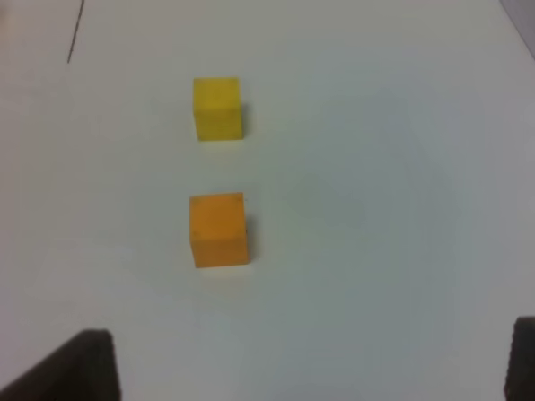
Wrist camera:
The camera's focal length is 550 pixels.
Q: Left of the end effector or right of it, where's the orange cube at (217, 229)?
A: left
Q: In this wrist-cam shot, is the yellow cube at (217, 108) on the left or the right side of the fingers?
A: left
Q: How far does the hand need to go straight ahead to be even with the yellow cube at (217, 108)?
A: 36.2 cm
Q: Give me the range from the camera to the orange cube at (217, 229).
A: 38.3 cm
